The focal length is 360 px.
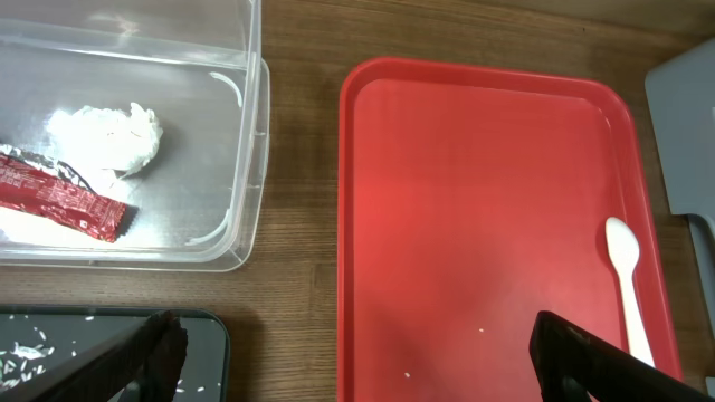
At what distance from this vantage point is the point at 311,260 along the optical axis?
298 millimetres

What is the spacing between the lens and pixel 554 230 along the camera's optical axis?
34.0cm

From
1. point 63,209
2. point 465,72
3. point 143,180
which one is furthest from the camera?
point 465,72

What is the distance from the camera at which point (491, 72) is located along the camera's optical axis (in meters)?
0.354

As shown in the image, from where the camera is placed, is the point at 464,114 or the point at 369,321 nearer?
the point at 369,321

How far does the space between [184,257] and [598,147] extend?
40.4 cm

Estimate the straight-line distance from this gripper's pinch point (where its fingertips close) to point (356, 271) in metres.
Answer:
0.206

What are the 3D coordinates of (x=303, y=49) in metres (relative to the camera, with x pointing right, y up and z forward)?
(-0.052, 0.144, 0.343)

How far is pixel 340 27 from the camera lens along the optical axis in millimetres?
355

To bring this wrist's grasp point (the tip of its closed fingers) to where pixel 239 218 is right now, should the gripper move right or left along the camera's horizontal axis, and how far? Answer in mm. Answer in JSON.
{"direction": "left", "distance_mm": 92}

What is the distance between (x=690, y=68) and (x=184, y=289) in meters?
0.507

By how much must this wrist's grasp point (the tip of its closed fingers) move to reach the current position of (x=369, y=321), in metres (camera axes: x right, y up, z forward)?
(0.010, -0.062, 0.197)

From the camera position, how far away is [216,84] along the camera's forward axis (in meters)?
0.317

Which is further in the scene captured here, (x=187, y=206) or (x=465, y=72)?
(x=465, y=72)

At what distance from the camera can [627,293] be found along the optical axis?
0.331 m

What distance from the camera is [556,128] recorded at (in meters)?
0.368

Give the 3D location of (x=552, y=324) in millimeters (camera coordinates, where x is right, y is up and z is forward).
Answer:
(46, -29, 85)

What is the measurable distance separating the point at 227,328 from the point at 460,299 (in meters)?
0.191

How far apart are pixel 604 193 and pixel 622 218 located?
29 mm

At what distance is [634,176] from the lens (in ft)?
1.171

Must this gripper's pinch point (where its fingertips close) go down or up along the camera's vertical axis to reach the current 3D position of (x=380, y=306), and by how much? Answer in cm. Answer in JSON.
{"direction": "down", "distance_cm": 5.2}

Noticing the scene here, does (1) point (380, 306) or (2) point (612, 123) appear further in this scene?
(2) point (612, 123)

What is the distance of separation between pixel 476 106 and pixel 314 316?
249 mm

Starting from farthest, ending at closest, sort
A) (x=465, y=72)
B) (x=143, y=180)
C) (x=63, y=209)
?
(x=465, y=72)
(x=143, y=180)
(x=63, y=209)

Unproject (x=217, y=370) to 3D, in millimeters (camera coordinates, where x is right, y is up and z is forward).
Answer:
(-103, -124, 265)

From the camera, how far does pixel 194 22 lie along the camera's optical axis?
326 millimetres

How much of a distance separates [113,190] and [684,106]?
0.532 meters
